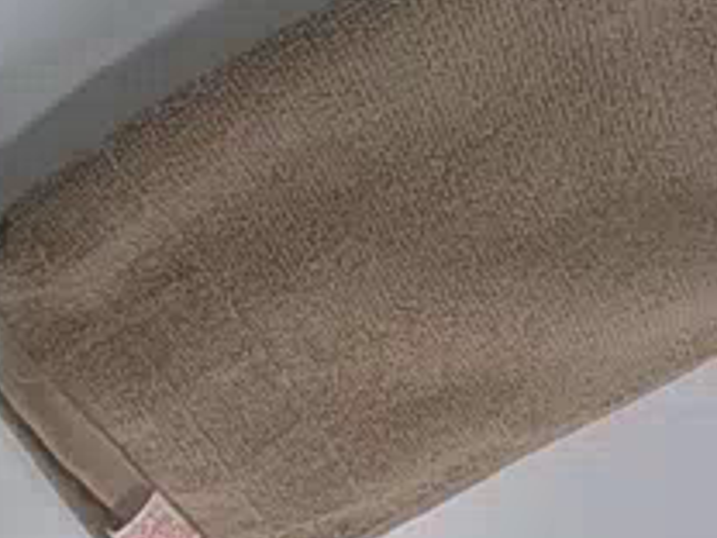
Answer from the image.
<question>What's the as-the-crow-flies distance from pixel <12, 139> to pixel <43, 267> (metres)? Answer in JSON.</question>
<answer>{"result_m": 0.036}</answer>
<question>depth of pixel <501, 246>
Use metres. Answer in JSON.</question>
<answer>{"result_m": 0.227}</answer>
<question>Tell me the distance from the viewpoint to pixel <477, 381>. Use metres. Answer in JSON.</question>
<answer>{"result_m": 0.244}</answer>
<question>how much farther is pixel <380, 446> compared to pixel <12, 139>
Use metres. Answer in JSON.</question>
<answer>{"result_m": 0.056}</answer>
